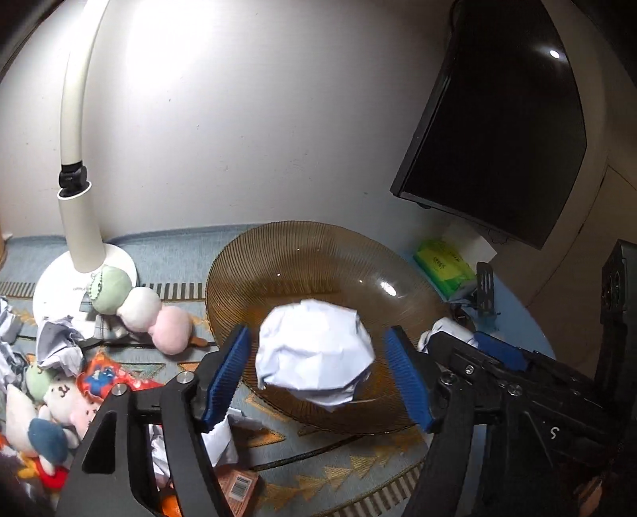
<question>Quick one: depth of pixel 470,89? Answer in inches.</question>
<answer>7.3 inches.</answer>
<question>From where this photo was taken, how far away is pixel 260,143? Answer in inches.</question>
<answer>10.7 inches.</answer>
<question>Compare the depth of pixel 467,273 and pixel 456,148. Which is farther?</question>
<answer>Pixel 467,273.</answer>
